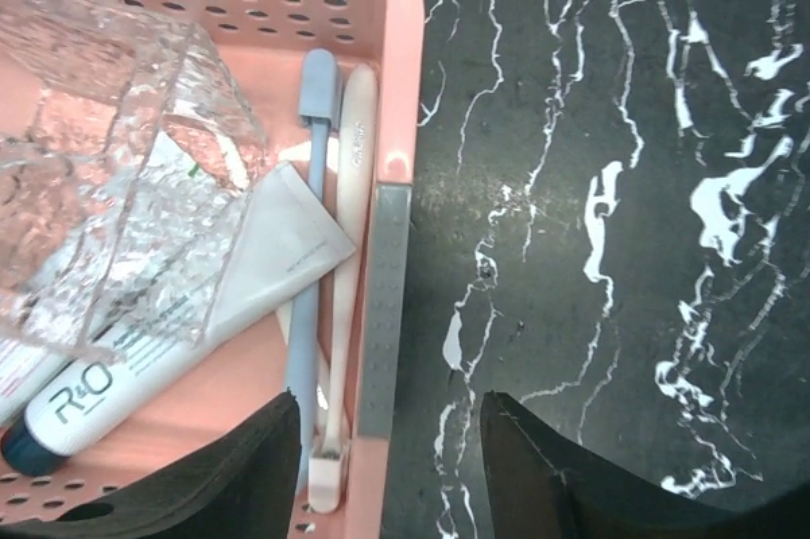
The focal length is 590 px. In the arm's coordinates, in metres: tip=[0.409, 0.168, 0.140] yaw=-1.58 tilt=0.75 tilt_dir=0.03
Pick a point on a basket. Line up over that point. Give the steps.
Basket: at (264, 30)
Going straight down, the gripper lands at: (374, 372)
Offset right in the image ≈ -0.044 m
Offset up in the image ≈ 0.121 m
Image right, in the arm's axes = (cos(yaw), sin(yaw)) = (cos(-1.58), sin(-1.58)) = (-0.009, -1.000)
Image up, in the arm's axes = (-sin(yaw), cos(yaw)) = (1.000, -0.009)
Move = offset right · image right + offset up · image up = -0.044 · (-0.009, -1.000) + 0.121 · (1.000, -0.009) = (0.121, 0.043) m
Goal = tip + move = (0.409, 0.168) + (0.121, 0.043) = (0.530, 0.211) m
Length of the move = √(0.121² + 0.043²) = 0.128 m
Already lined up (within 0.02 m)? 0.128 ≥ 0.02, so no
